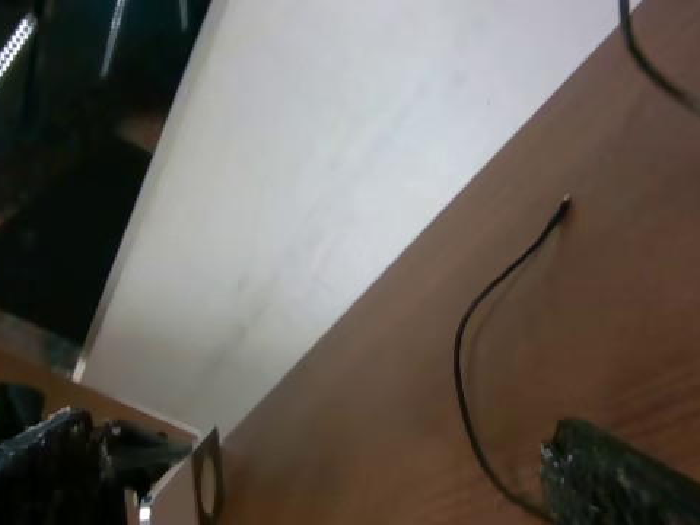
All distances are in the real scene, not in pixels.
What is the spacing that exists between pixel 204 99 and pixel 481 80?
0.342 metres

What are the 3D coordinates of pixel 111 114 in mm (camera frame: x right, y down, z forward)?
(-338, -210, 650)

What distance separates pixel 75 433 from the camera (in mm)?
84

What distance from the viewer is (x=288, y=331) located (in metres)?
0.844

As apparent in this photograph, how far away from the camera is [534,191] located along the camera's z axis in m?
0.471

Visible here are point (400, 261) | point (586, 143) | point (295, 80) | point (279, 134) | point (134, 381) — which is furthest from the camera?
point (134, 381)

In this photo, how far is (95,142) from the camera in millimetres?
682

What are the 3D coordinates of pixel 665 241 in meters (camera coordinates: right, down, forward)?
(0.197, -0.013, 0.303)

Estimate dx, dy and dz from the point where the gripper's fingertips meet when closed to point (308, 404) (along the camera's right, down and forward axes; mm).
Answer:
(-58, 177, 608)

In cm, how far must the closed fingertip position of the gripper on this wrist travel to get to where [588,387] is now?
25.4

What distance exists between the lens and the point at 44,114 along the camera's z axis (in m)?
0.671

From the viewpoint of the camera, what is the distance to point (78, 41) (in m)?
0.603

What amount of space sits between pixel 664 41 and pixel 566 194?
0.503ft

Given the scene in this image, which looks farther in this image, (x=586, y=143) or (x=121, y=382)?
(x=121, y=382)

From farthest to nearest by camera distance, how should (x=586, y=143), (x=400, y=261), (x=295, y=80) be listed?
(x=400, y=261) → (x=295, y=80) → (x=586, y=143)

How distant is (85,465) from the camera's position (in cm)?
8.8

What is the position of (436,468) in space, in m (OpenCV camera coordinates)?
(0.068, 0.162, 0.375)

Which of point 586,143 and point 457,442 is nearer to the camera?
point 457,442

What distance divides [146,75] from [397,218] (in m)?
0.387

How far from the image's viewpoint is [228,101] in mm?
598

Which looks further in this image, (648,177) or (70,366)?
(70,366)

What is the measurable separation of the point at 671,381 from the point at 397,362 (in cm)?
30.5

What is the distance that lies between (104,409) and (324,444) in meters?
0.689

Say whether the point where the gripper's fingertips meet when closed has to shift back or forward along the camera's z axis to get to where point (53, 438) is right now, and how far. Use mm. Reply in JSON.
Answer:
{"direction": "back", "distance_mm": 17}

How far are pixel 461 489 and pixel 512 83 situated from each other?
0.430 meters

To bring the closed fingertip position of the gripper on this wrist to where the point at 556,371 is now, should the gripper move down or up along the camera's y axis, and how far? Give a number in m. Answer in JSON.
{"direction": "down", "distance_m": 0.038}

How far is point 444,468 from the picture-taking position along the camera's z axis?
368 millimetres
